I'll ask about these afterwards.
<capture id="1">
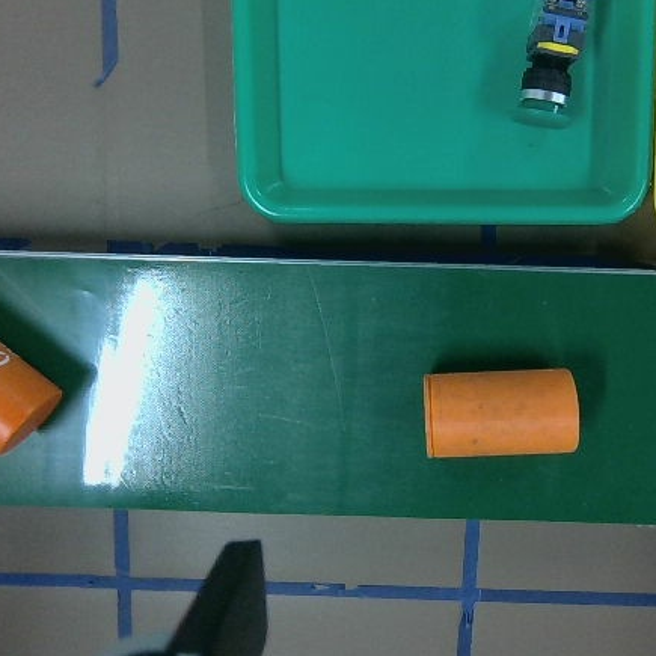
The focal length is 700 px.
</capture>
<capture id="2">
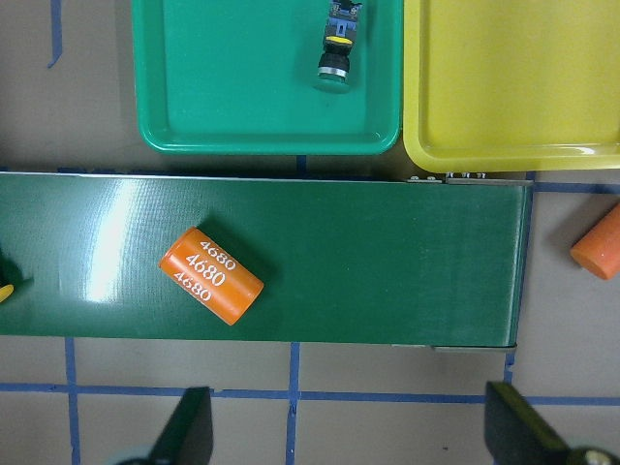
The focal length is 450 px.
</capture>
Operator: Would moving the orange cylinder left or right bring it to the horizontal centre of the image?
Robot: Right
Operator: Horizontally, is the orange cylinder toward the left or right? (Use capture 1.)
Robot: Right
